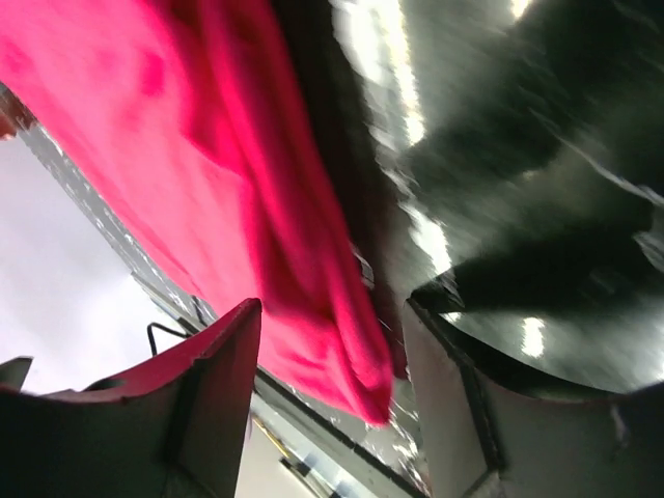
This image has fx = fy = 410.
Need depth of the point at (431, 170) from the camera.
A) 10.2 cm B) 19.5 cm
A
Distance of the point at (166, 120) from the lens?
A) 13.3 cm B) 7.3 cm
A
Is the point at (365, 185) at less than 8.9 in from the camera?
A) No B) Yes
B
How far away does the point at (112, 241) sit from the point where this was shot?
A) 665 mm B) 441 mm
A
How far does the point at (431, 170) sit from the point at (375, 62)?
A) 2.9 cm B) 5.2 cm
A
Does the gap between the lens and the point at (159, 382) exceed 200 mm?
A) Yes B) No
B
